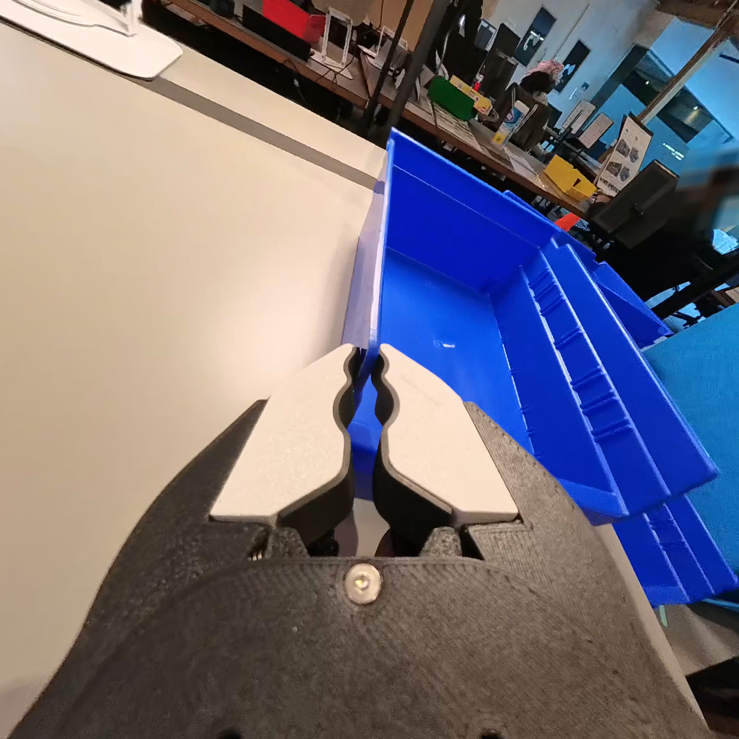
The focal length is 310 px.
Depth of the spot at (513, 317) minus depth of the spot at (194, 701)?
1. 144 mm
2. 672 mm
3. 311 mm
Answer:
3
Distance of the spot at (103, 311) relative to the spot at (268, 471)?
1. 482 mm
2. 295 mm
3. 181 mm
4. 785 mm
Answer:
3
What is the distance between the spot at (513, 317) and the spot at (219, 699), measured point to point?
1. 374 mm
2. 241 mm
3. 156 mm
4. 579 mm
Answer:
1
